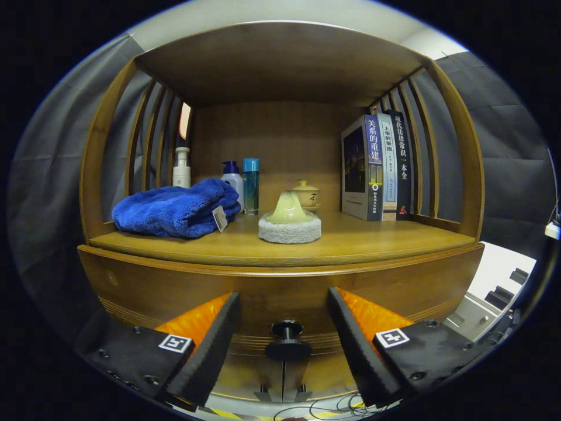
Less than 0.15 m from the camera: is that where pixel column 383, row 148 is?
no
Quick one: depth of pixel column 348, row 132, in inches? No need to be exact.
approximately 17 in
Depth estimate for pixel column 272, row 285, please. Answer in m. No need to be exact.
approximately 0.15 m
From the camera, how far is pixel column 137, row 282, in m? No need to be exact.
approximately 0.15 m
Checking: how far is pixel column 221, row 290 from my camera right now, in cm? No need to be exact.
approximately 14 cm
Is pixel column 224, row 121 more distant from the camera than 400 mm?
yes
